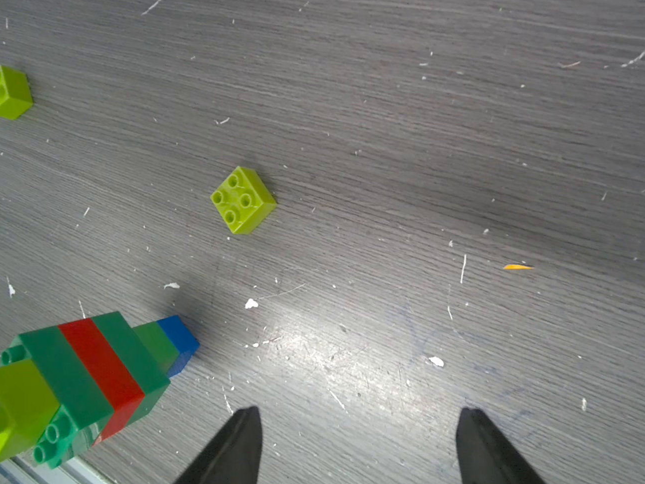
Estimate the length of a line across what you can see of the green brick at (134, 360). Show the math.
Actual size ≈ 6.5 cm
Opposite edges: (117, 311), (151, 410)
Size in the image = sqrt((151 - 117)^2 + (410 - 311)^2) = 105 px
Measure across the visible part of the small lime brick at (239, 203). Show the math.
Actual size ≈ 3.6 cm
Opposite edges: (223, 220), (261, 181)
Size in the image = sqrt((261 - 223)^2 + (220 - 181)^2) = 54 px
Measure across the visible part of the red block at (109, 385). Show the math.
Actual size ≈ 6.6 cm
Opposite edges: (87, 319), (123, 427)
Size in the image = sqrt((123 - 87)^2 + (427 - 319)^2) = 114 px
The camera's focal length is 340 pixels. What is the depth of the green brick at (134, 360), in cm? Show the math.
Depth = focal length * actual size / size in the image = 340 * 6.5 / 105 = 21.0 cm
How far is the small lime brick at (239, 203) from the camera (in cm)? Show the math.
Depth = focal length * actual size / size in the image = 340 * 3.6 / 54 = 22.7 cm
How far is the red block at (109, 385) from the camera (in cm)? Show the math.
Depth = focal length * actual size / size in the image = 340 * 6.6 / 114 = 19.7 cm
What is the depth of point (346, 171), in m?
0.23
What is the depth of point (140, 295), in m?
0.29
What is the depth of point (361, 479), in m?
0.23
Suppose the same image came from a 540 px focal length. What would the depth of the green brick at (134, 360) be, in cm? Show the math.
Depth = focal length * actual size / size in the image = 540 * 6.5 / 105 = 33.4 cm
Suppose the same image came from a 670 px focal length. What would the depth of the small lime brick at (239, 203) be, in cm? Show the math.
Depth = focal length * actual size / size in the image = 670 * 3.6 / 54 = 44.7 cm
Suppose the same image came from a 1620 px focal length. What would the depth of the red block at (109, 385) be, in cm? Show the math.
Depth = focal length * actual size / size in the image = 1620 * 6.6 / 114 = 93.8 cm
